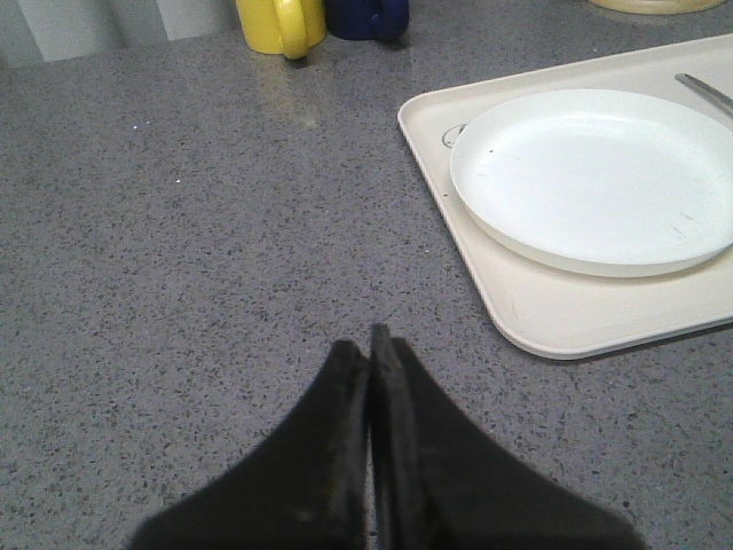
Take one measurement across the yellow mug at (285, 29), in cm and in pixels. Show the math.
Real size ≈ 8.4 cm
Edge pixels: (243, 29), (325, 29)
Apparent size = 325 − 243 = 82 px
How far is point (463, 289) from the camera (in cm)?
31.8
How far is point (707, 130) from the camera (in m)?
0.379
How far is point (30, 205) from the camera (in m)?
0.421
